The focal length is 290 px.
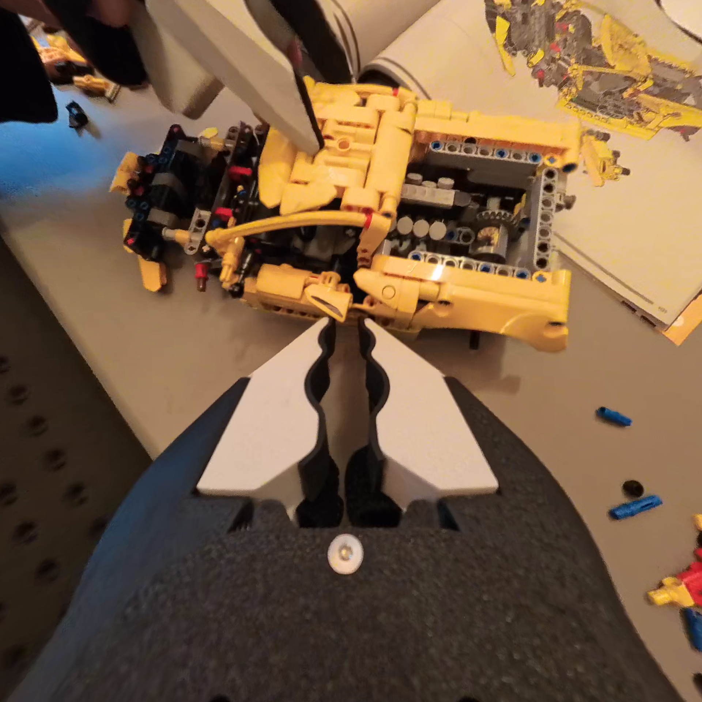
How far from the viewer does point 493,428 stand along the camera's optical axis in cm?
7.7

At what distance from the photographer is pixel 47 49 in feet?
0.75

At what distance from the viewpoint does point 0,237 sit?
0.20 metres

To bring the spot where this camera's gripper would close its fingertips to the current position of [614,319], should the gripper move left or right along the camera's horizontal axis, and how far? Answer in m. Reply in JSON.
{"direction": "right", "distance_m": 0.153}

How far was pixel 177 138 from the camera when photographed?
181mm

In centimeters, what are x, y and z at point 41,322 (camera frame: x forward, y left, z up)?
(17.9, 18.8, 1.7)

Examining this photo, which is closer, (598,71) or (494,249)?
(494,249)

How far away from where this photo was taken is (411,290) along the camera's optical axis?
0.13 meters

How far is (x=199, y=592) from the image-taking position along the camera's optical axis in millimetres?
45

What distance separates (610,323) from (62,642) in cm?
23.8

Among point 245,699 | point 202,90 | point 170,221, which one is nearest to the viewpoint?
point 245,699

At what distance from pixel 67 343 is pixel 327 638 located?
22.4 cm

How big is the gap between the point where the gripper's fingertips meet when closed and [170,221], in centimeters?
12.0

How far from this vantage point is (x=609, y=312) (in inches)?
6.75

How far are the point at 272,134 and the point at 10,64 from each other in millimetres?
161

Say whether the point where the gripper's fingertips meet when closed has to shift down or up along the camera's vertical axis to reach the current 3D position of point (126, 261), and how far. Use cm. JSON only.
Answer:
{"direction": "up", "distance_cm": 4.4}

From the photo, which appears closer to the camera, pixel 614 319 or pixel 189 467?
pixel 189 467

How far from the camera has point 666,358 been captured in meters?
0.16

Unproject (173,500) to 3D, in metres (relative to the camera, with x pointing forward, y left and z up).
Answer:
(0.061, 0.037, -0.031)

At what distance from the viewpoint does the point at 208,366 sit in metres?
0.18

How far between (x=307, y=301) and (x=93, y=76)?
0.27 metres

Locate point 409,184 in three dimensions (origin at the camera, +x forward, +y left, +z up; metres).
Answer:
(0.152, -0.030, 0.086)

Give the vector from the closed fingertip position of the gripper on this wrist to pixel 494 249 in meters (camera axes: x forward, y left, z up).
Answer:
(-0.005, -0.072, 0.035)

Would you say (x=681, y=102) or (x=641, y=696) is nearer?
(x=641, y=696)

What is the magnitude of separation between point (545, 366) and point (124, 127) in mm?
332

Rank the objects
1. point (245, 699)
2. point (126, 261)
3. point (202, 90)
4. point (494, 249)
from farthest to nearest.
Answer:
point (126, 261)
point (494, 249)
point (202, 90)
point (245, 699)

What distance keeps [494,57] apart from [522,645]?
28.2cm
